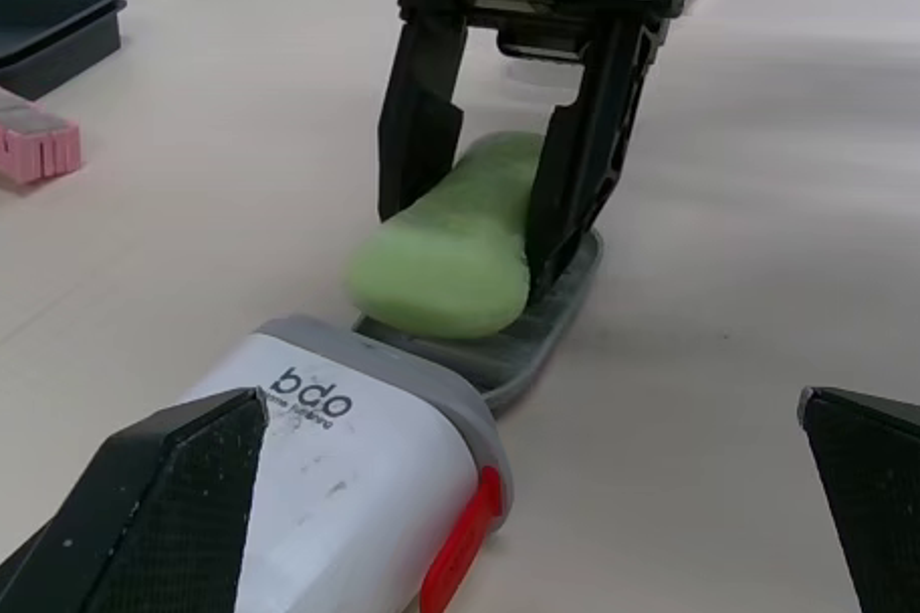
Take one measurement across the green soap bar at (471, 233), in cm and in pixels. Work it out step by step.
Actual size: about 3.5 cm
Opposite edges: (381, 225), (524, 239)
Apparent size = sqrt((524 - 381)^2 + (239 - 225)^2) = 144 px
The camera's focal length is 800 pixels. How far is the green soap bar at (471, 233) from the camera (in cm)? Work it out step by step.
Distance from the camera = focal length * actual size / apparent size = 800 * 3.5 / 144 = 19.4 cm
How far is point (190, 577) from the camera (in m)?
0.075
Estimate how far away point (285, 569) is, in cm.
12.9
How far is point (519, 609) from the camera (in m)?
0.154
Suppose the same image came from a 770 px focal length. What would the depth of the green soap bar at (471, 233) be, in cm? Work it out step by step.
Distance from the camera = focal length * actual size / apparent size = 770 * 3.5 / 144 = 18.7 cm
